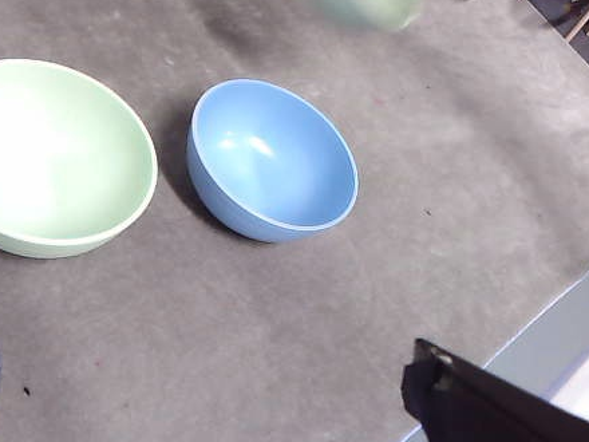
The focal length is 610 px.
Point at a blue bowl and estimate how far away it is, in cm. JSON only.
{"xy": [271, 165], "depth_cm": 49.7}
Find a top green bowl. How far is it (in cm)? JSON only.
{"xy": [42, 161], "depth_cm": 41.6}
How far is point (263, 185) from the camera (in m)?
0.487
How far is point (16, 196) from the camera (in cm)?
39.7
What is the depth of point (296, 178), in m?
0.488
